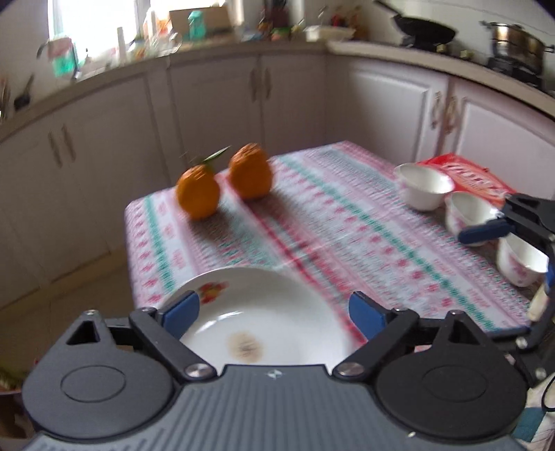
Estimate the camera's range to the surface at (x=254, y=337). In cm, please. Answer in a sentence.
The surface at (x=254, y=337) sits about 25.1 cm away.
What's the z-distance of the surface at (x=451, y=326) from the camera? In cm, please. Tell me briefly.
Roughly 7.4 cm.
Work out how far the surface at (x=254, y=337) is from the surface at (x=225, y=173). In cm, please. Tell me briefly.
Approximately 37.3 cm.
